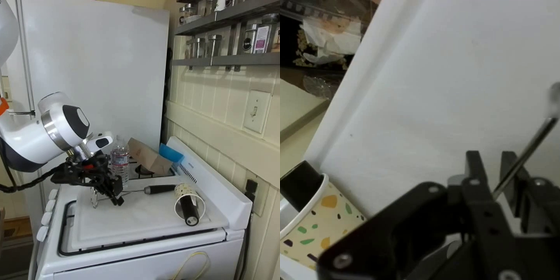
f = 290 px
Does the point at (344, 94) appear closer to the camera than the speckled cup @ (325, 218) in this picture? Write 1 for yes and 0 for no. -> 1
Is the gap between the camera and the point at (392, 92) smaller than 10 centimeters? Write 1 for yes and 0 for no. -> 0
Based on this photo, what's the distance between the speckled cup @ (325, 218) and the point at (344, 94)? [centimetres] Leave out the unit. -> 11.6
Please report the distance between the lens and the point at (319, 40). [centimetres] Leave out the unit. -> 47.5
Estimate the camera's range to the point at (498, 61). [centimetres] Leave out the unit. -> 15.6
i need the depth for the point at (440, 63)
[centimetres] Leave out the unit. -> 17.3
